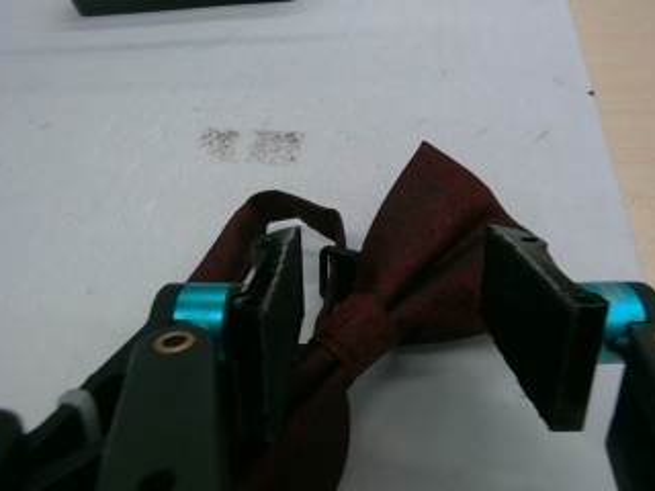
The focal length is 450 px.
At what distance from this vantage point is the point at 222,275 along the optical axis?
142 mm

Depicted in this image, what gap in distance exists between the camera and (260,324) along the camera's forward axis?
2.77 inches

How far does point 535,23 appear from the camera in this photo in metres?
0.232

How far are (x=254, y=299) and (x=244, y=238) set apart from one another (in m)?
0.081

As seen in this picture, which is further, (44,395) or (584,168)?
(584,168)

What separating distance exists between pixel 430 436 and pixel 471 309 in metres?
0.033

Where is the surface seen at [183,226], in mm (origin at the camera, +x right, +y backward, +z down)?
(-56, -175, -8)

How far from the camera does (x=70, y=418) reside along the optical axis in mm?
62

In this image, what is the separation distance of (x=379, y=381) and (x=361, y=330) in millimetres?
22

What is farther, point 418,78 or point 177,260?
point 418,78

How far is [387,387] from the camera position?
0.390 feet

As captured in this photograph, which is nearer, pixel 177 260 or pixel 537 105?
pixel 177 260

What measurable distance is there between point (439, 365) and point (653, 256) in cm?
9.2

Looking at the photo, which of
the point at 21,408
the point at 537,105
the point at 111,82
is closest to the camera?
the point at 21,408

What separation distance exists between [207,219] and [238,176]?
2.5 cm

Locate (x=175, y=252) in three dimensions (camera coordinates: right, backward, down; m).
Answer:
(-0.056, -0.167, 0.003)

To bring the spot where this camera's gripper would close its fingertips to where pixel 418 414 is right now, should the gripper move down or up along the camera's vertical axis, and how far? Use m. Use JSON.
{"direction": "down", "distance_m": 0.037}

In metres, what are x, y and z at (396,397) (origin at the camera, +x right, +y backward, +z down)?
(0.018, -0.117, 0.040)

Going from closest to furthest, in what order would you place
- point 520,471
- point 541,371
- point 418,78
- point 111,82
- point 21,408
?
point 541,371 < point 520,471 < point 21,408 < point 418,78 < point 111,82

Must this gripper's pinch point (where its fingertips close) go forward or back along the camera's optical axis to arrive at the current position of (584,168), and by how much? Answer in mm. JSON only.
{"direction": "forward", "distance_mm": 46}

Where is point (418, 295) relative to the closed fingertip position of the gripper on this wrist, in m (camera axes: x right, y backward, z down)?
(0.007, 0.009, 0.005)

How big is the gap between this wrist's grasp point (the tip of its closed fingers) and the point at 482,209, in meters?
0.032

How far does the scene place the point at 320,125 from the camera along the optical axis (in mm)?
203

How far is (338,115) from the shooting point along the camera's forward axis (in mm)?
206

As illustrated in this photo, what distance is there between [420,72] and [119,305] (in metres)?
0.170

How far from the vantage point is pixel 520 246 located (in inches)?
3.18

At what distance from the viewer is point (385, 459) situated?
0.107 meters
